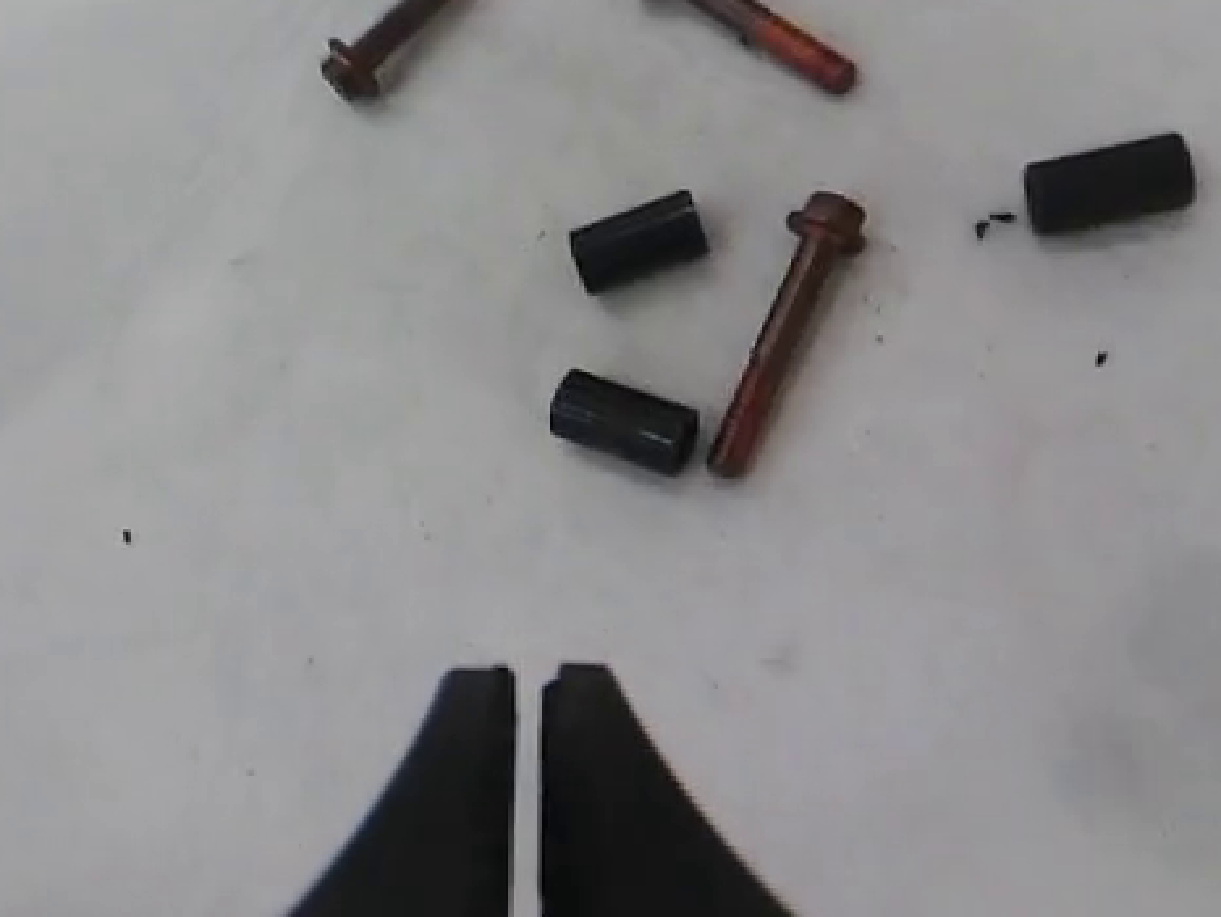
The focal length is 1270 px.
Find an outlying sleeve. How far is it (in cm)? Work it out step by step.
Location: (1109, 182)
Edge pixels: (1100, 147), (1116, 224)
Apparent size = √((1116 - 1100)² + (224 - 147)²) = 79 px
True size ≈ 1.8 cm
Distance from the camera = focal length × true size / apparent size = 1270 × 1.8 / 79 = 28.9 cm
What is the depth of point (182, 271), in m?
0.380
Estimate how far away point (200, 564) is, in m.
0.350
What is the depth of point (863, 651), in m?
0.293
